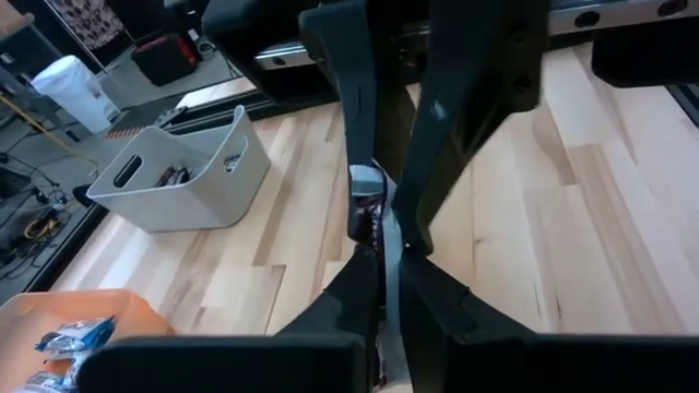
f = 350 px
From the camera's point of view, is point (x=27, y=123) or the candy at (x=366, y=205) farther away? Point (x=27, y=123) is deeper.
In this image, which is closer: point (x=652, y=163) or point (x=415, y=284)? Point (x=415, y=284) is in front.
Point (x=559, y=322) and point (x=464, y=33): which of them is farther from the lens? Point (x=559, y=322) is the more distant one.
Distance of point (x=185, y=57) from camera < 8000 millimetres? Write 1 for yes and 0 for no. 1
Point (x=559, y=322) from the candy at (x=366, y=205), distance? About 197 millimetres.
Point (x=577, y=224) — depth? About 271 millimetres from the camera.
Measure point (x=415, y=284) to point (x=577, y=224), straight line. Estimated: 250 millimetres.
